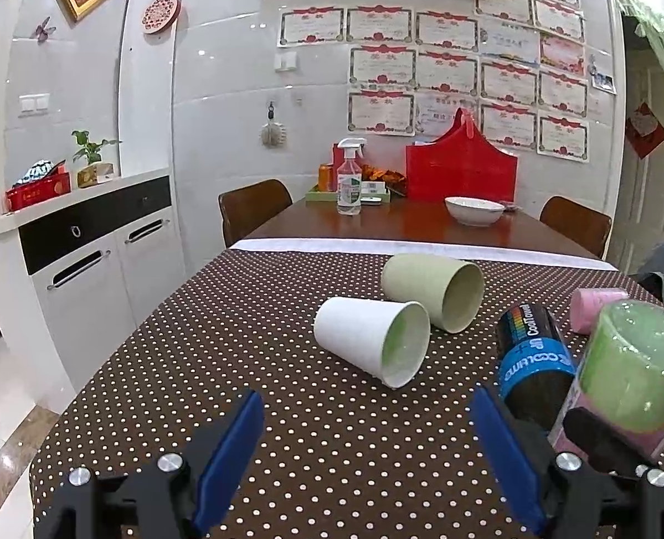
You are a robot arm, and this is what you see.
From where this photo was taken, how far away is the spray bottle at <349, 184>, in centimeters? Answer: 91.2 cm
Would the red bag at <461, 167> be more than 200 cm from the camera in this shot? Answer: nope
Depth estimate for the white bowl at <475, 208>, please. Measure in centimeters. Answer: 80.6 cm
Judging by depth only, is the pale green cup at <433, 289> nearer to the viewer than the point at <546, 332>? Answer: nope
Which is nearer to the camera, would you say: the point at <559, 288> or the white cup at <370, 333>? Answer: the white cup at <370, 333>
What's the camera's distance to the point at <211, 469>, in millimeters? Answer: 70 mm
